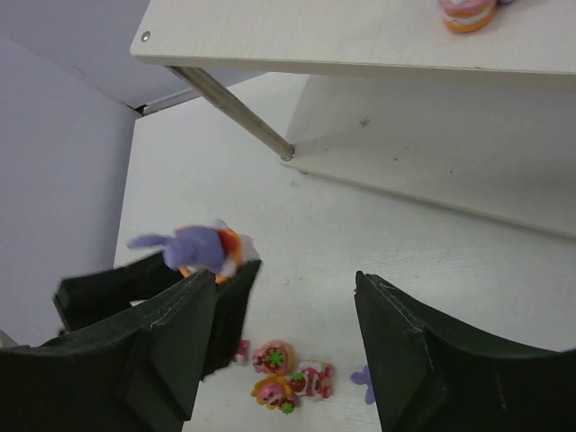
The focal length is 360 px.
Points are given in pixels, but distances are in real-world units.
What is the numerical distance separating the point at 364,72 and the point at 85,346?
8.05 inches

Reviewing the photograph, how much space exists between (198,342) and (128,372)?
53 mm

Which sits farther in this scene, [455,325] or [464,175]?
[464,175]

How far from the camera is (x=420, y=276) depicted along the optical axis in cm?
48.7

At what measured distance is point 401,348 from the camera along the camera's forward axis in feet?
0.29

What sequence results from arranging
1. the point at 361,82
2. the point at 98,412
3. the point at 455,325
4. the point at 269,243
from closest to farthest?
1. the point at 98,412
2. the point at 455,325
3. the point at 361,82
4. the point at 269,243

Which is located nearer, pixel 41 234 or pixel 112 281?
pixel 112 281

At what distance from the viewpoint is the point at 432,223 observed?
1.629ft

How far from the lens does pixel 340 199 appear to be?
1.891 feet

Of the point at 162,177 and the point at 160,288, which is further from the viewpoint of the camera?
the point at 162,177

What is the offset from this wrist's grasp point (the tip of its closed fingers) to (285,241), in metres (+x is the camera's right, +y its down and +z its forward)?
(0.002, 0.027, 0.460)

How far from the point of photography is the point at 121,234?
2.727 ft

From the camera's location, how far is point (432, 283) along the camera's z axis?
477mm

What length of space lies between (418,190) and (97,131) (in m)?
0.76

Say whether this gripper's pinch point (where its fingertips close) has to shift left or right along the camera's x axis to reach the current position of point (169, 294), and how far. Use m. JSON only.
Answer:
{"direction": "left", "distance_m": 0.032}

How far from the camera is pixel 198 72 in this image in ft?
1.25

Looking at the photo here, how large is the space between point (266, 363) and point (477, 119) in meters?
0.44

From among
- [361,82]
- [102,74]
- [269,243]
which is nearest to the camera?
[361,82]

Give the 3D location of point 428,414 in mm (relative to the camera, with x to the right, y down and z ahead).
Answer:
(29, 41, 72)

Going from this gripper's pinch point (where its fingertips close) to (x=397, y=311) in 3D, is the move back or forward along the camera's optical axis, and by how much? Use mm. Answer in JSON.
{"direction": "back", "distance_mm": 57}

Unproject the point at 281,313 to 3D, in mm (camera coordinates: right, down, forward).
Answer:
(-8, 162, 579)

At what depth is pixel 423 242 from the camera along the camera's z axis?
497mm

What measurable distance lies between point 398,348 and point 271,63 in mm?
216

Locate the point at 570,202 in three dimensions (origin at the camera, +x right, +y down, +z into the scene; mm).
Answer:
(300, -14, 370)

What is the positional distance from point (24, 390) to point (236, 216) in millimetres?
633

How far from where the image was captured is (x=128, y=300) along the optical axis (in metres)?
0.26

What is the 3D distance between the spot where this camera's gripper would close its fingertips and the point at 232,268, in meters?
0.11
